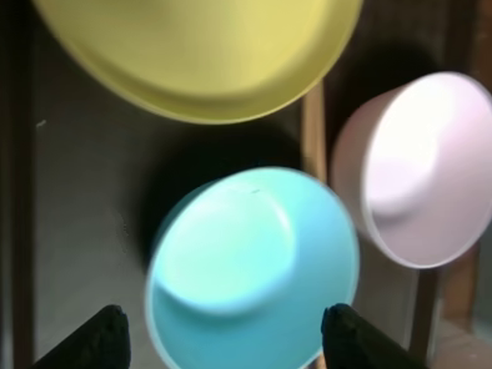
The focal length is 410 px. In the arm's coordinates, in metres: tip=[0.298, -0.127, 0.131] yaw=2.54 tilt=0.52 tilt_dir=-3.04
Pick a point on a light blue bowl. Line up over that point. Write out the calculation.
Light blue bowl: at (254, 267)
Going straight down, the gripper lands at: (119, 214)
Error right in the picture ≈ 0.082 m
Error up in the picture ≈ -0.040 m
Picture right, in the arm's axes = (cos(yaw), sin(yaw)) = (cos(2.54), sin(2.54)) = (-0.824, 0.566)
Picture up, in the arm's axes = (-sin(yaw), cos(yaw)) = (-0.566, -0.824)
Move = error right × picture right + error up × picture up = 0.082 × (-0.824, 0.566) + (-0.040) × (-0.566, -0.824) = (-0.045, 0.079) m
Target = tip + move = (0.298, -0.127) + (-0.045, 0.079) = (0.253, -0.048) m
Distance to move = √((-0.045)² + 0.079²) = 0.091 m
Already lined up (within 0.02 m)? 0.091 ≥ 0.02, so no
